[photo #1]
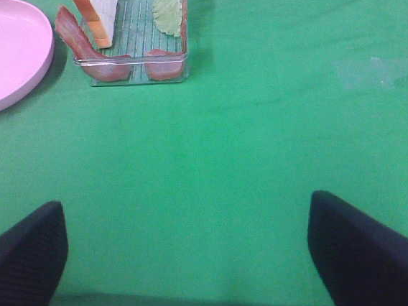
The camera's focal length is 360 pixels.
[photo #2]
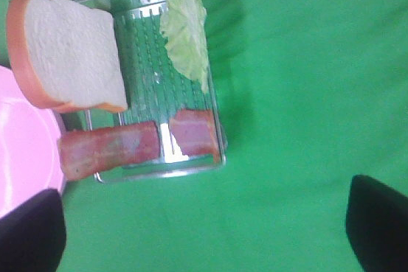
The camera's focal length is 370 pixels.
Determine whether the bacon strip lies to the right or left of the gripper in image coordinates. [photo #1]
Left
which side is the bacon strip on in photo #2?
Left
